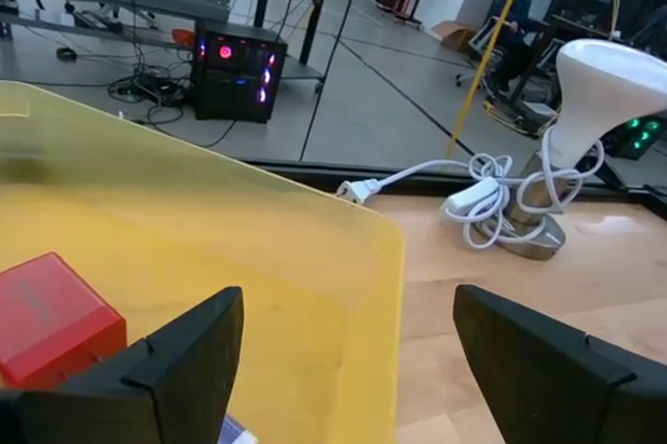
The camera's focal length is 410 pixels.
Operator: To push the yellow tray located at (41, 176) aside, should the gripper travel along the right or left part of the frame?
Robot: left
Operator: Is the right half of the image free of the part of the yellow tray located at (41, 176)?
Robot: yes
Operator: To shove the red block located at (45, 328) toward the middle of the image, which side of it do you press on, left or right?
Robot: left
